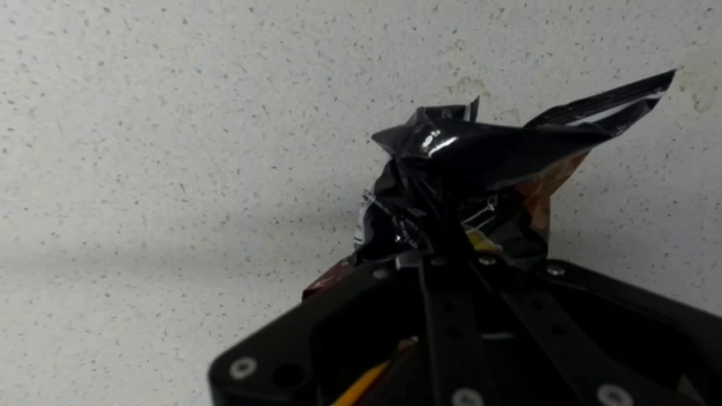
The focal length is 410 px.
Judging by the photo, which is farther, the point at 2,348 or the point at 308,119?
the point at 2,348

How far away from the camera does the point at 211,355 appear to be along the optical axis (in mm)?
293

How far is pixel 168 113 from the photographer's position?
23.5 centimetres

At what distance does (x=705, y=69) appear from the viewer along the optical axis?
249 millimetres

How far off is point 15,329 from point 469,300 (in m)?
0.319

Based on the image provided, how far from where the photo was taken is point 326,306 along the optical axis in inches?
4.12

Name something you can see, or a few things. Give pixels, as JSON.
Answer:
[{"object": "crumpled black packet", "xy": [484, 153]}]

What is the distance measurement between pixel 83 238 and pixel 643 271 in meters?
0.379

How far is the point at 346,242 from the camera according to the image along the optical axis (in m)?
0.271

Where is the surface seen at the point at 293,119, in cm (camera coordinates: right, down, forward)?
(-4.2, -4.6, 24.1)

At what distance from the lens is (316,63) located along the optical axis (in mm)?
232

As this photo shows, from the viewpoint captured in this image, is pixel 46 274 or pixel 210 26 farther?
pixel 46 274

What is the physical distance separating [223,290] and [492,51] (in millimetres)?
227

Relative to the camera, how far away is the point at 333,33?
22.7 centimetres

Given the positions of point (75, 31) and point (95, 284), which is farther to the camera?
point (95, 284)

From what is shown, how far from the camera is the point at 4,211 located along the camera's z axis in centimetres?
24.8

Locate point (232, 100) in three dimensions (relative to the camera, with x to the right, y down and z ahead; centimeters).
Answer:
(-7.6, -5.6, 23.5)

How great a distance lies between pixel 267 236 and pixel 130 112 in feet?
0.349
